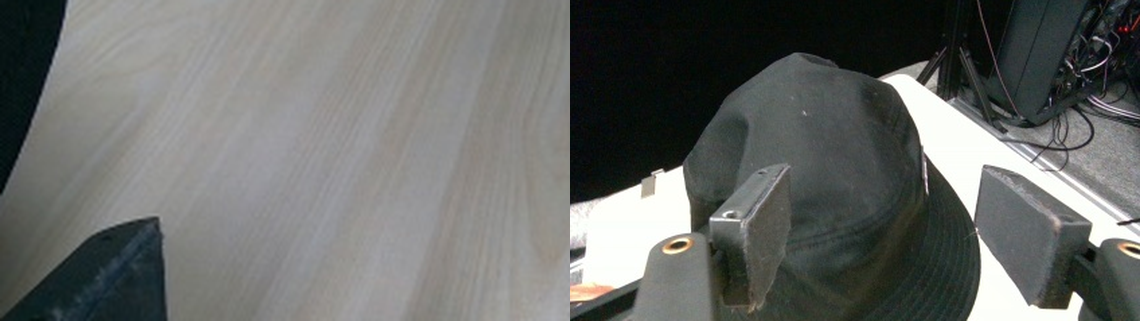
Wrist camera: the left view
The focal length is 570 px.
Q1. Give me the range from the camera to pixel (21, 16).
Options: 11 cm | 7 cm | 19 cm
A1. 11 cm

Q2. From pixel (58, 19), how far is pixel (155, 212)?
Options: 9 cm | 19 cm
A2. 9 cm

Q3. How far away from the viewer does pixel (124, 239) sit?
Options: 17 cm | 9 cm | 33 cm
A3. 9 cm

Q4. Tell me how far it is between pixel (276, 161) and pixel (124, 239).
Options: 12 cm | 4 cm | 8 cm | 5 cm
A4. 12 cm

